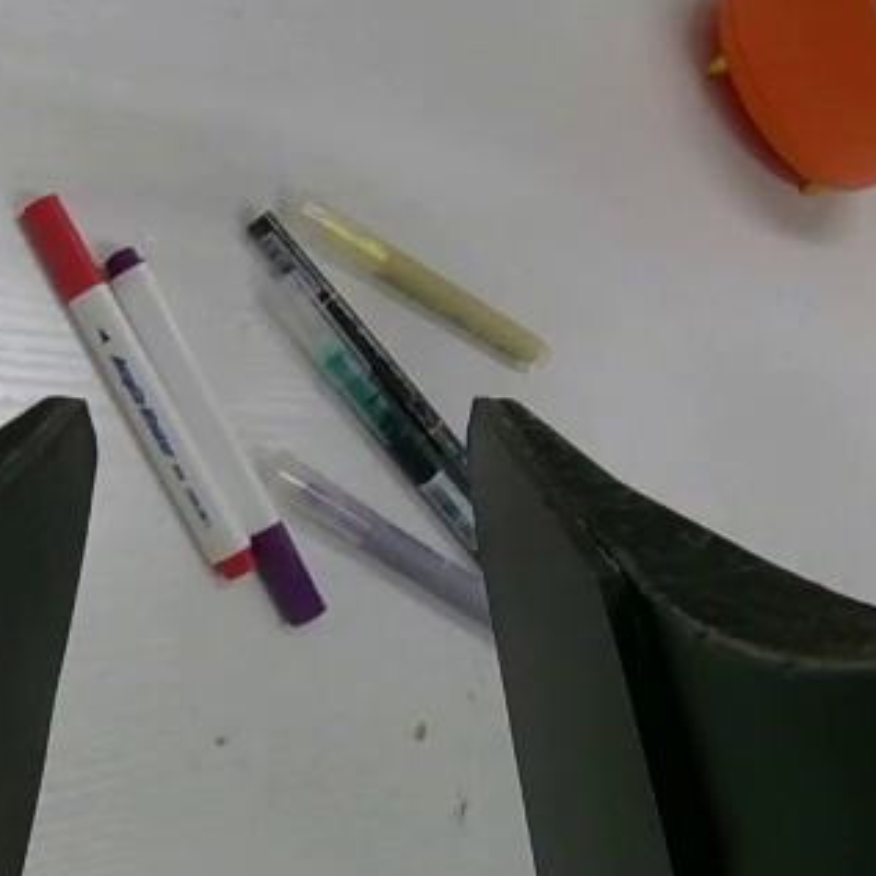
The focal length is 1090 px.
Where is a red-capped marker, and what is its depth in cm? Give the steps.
Pixel: (51, 230)
Endpoints: (36, 203), (238, 575)
Span in the image = √((238 − 36)² + (575 − 203)²) = 423 px
True span ≈ 12.0 cm
Distance from the camera = focal length × true span / span in the image = 1090 × 12.0 / 423 = 30.9 cm
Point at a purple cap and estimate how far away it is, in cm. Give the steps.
Pixel: (291, 587)
Endpoints: (261, 531), (309, 621)
Span in the image = √((309 − 261)² + (621 − 531)²) = 102 px
True span ≈ 2.9 cm
Distance from the camera = focal length × true span / span in the image = 1090 × 2.9 / 102 = 31.0 cm
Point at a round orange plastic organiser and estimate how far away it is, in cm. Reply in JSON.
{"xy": [860, 98], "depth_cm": 52.5}
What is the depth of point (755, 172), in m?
0.57
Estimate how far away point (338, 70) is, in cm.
41.1
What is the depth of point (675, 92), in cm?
55.4
